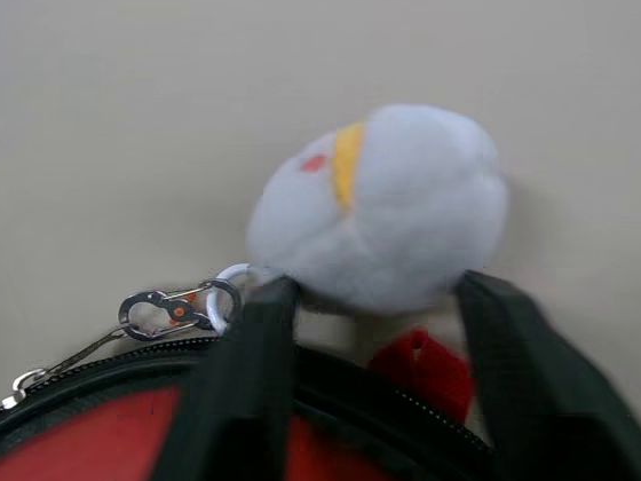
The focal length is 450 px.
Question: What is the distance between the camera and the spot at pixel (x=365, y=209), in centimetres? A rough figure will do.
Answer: Estimated at 9 cm.

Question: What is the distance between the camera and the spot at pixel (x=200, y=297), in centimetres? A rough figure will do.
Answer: Estimated at 13 cm.

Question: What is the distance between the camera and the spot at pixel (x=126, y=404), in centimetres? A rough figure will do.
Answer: Estimated at 11 cm.

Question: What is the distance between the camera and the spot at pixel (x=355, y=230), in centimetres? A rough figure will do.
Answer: Estimated at 9 cm.

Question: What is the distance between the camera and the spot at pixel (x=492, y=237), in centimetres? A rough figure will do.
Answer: Estimated at 10 cm.

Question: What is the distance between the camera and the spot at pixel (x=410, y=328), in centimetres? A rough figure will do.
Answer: Estimated at 11 cm.

